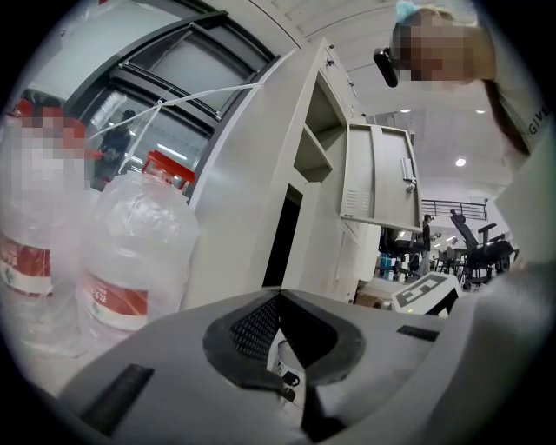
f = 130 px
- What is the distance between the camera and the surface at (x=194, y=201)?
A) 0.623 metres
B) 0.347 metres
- A
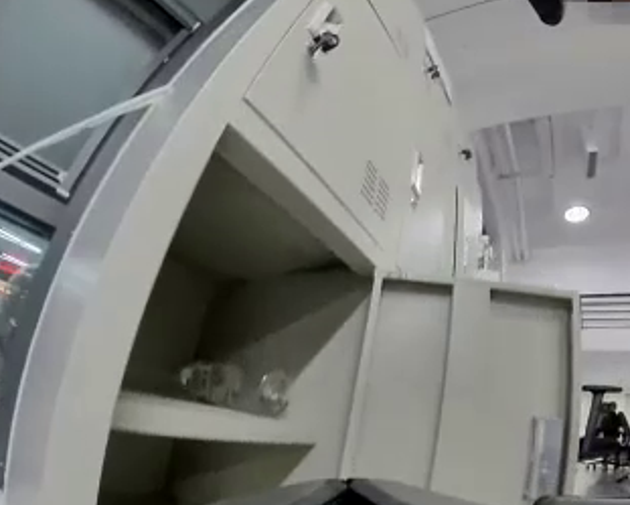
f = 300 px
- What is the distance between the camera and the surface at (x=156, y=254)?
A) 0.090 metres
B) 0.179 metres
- B
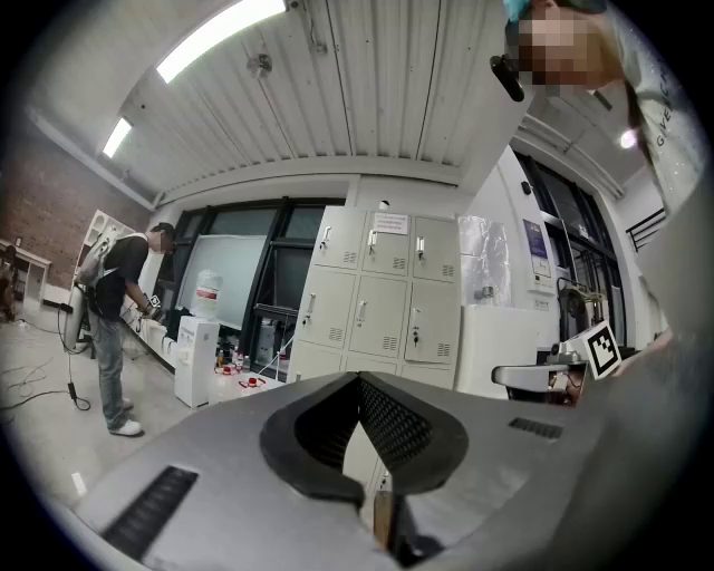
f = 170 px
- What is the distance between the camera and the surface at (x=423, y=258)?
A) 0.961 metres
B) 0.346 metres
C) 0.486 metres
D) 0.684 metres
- A
